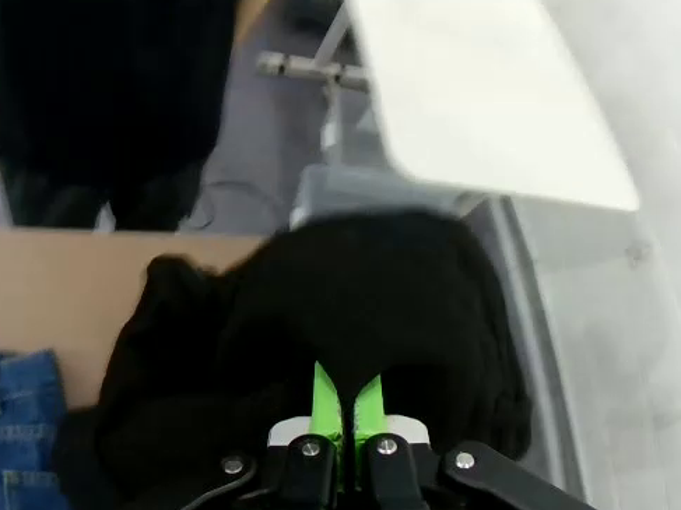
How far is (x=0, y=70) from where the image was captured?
1.463 feet

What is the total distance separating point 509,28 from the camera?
1.04 metres

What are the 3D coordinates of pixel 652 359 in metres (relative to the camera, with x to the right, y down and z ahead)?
(0.962, 0.335, 1.335)

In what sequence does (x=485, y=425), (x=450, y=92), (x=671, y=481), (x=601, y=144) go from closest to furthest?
(x=485, y=425) < (x=450, y=92) < (x=601, y=144) < (x=671, y=481)

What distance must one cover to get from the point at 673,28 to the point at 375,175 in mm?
1115

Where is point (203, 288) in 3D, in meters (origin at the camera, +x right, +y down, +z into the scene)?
(-0.103, 0.026, 0.371)

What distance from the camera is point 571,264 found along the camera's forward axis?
168.6 cm

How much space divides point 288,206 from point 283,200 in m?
0.03

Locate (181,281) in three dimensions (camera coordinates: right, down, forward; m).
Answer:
(-0.119, 0.021, 0.366)

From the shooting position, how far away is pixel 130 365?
0.33 metres

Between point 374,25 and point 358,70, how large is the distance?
4.050ft

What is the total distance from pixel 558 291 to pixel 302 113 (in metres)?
1.16

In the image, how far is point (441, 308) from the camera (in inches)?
5.86

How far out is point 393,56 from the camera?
826mm

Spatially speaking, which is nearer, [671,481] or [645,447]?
[671,481]

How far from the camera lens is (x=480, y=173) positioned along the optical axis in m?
0.77

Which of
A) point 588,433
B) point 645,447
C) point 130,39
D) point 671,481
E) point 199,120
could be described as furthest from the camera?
point 588,433

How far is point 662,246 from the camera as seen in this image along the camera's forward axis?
132.8 centimetres

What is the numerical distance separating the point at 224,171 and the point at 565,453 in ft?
5.13

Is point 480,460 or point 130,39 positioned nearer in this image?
point 480,460

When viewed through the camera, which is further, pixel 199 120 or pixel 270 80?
pixel 270 80

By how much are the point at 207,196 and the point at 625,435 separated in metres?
1.56

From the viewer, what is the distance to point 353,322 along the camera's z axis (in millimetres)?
141
